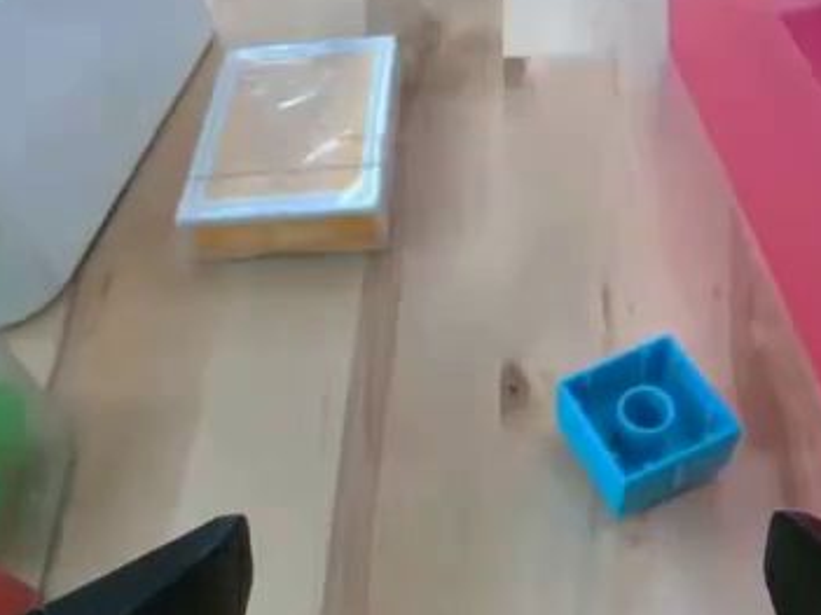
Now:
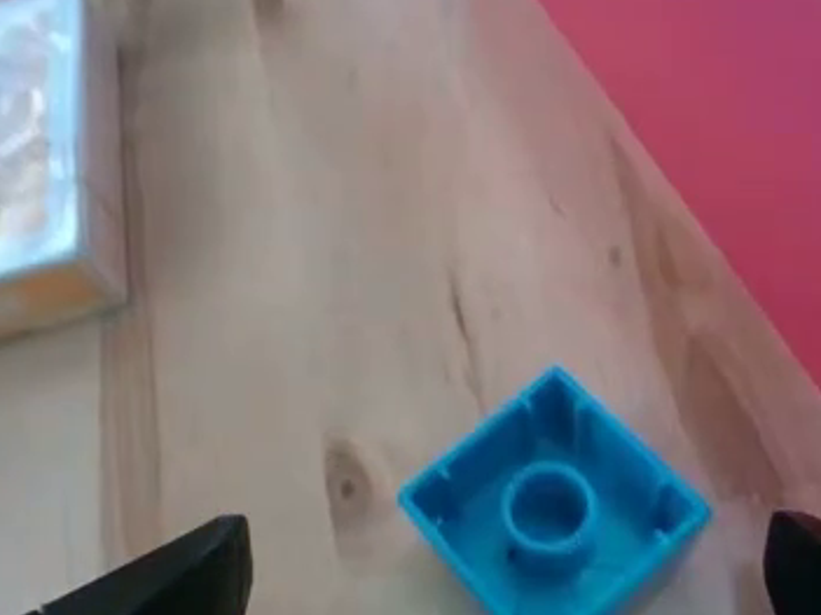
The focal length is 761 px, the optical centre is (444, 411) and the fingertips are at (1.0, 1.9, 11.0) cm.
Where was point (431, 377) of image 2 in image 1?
[580, 335]
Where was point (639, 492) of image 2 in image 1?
[700, 416]
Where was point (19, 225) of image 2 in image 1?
[336, 183]
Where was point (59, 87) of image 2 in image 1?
[375, 101]
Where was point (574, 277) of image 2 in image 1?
[688, 297]
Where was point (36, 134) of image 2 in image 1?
[355, 128]
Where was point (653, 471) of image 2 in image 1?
[711, 401]
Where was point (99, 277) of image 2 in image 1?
[379, 228]
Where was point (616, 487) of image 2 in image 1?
[686, 414]
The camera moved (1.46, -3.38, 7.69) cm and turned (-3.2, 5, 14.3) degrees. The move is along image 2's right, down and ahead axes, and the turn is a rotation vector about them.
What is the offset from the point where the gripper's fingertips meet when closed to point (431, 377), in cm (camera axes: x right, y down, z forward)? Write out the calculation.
Match in image 1: (580, 335)
Lens distortion: small
Without the rotation = (580, 335) rotated by (3.2, -5, -14.3) degrees = (486, 270)
Disparity in y = 270 - 377 = -107 px
Pixels from centre = 270 - 411 = -141 px
Depth = (focal length * move down - pixels from centre * move ahead) / disparity = (761 * (-3.38) - (-141) * 7.69) / (-107) = (-2572.18 - (-1084.29)) / (-107) = -1487.89 / (-107) = 13.9 cm
Right of the camera = (x - centre x) * depth / focal length = (431 - 444) * 13.9 / 761 = -0.2 cm
Down from the camera = (y - centre y) * depth / focal length = (377 - 411) * 13.9 / 761 = -0.6 cm
From the fingertips = (right, down, depth) - fingertips = (-0.2, -0.6, 13.9) - (1.0, 1.9, 11.0) = (-1.2, -2.5, 2.9) cm
If I closed now, would that point be between the fingertips? no
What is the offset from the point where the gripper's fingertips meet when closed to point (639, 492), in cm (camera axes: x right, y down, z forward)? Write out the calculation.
Match in image 1: (700, 416)
Lens distortion: small
Without the rotation = (700, 416) rotated by (3.2, -5, -14.3) degrees = (618, 320)
Disparity in y = 320 - 492 = -172 px
Pixels from centre = 320 - 411 = -91 px
Depth = (focal length * move down - pixels from centre * move ahead) / disparity = (761 * (-3.38) - (-91) * 7.69) / (-172) = (-2572.18 - (-699.79)) / (-172) = -1872.39 / (-172) = 10.9 cm
Right of the camera = (x - centre x) * depth / focal length = (639 - 444) * 10.9 / 761 = 2.8 cm
Down from the camera = (y - centre y) * depth / focal length = (492 - 411) * 10.9 / 761 = 1.2 cm
From the fingertips = (right, down, depth) - fingertips = (2.8, 1.2, 10.9) - (1.0, 1.9, 11.0) = (1.8, -0.7, -0.1) cm
If I closed now, would that point be between the fingertips? yes
